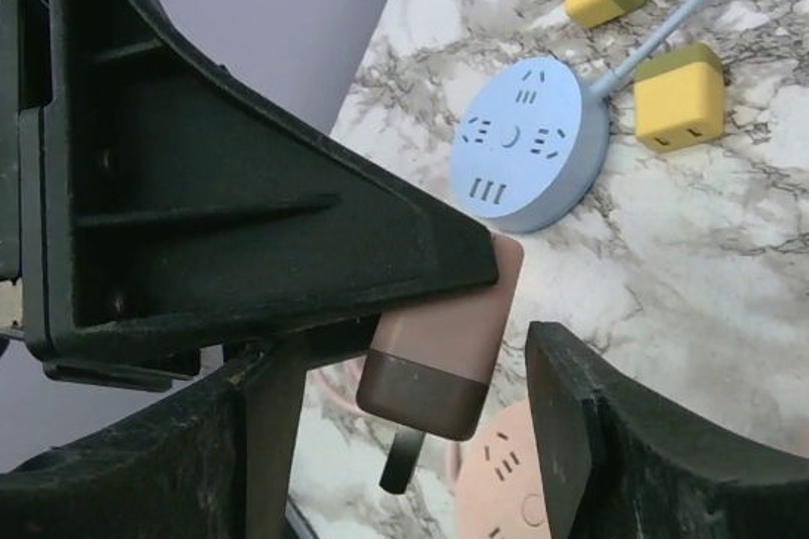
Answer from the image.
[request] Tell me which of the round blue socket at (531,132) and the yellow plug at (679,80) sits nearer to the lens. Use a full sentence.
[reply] Comparing the round blue socket at (531,132) and the yellow plug at (679,80), the smaller distance from the camera belongs to the yellow plug.
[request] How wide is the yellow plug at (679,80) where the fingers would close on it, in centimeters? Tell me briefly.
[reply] The yellow plug at (679,80) measures 4.3 centimetres across.
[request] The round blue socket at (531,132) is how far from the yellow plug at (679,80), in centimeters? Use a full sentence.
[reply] The yellow plug at (679,80) and the round blue socket at (531,132) sit about 9.4 centimetres from each other.
